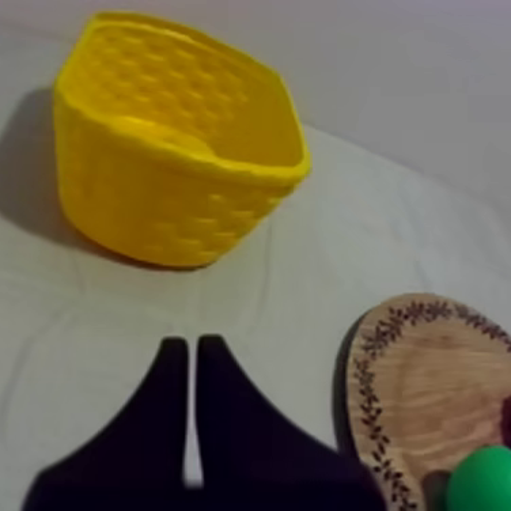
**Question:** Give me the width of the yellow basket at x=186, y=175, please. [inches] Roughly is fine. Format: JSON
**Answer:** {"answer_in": 7}

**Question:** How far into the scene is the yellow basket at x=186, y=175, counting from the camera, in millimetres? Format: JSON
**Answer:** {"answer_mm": 326}

